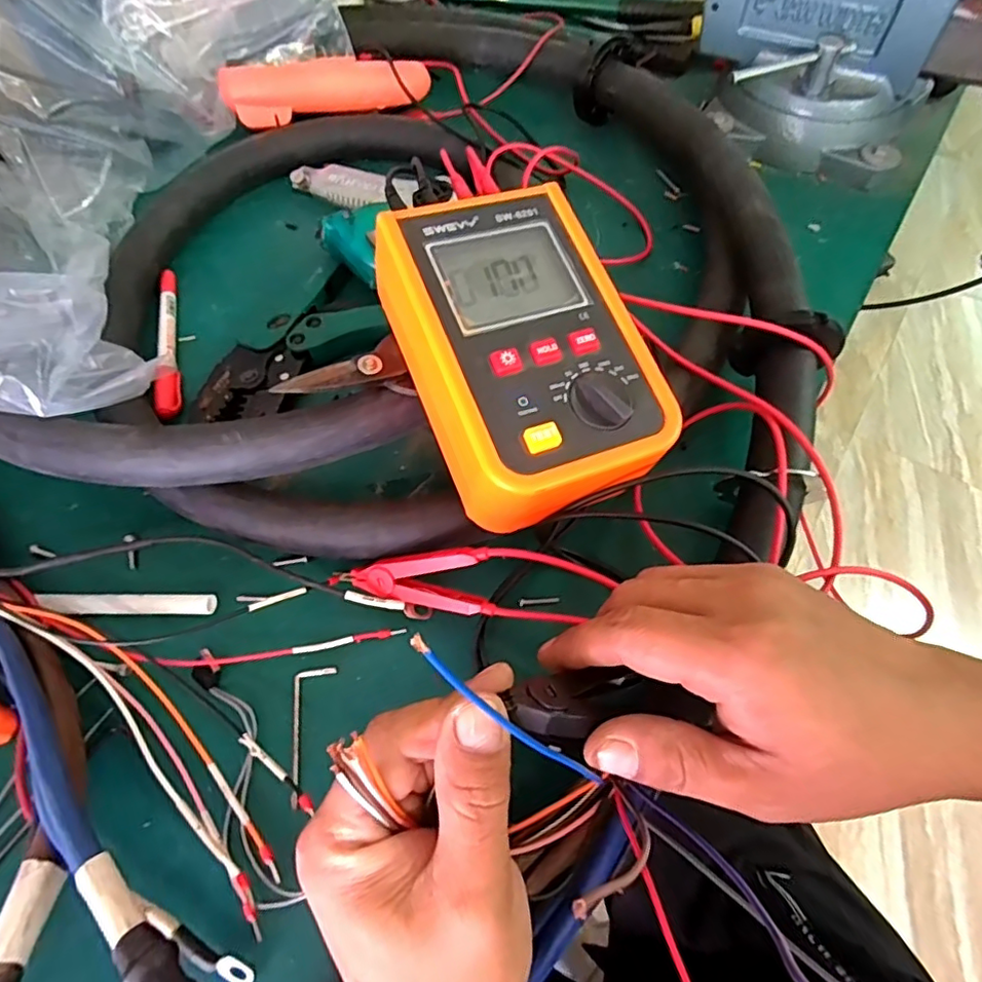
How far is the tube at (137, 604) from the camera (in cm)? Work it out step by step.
Edges: (37, 604), (218, 604)
Actual size across the view ≈ 9.7 cm
Size in pixels = 218 - 37 = 181 px
Focal length ≈ 590 px
Depth = focal length · actual size / size in pixels = 590 · 9.7 / 181 = 31.6 cm
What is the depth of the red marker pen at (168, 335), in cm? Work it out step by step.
Edges: (168, 269), (168, 421)
Actual size across the view ≈ 10.6 cm
Size in pixels = 421 - 269 = 152 px
Depth = focal length · actual size / size in pixels = 590 · 10.6 / 152 = 41.1 cm
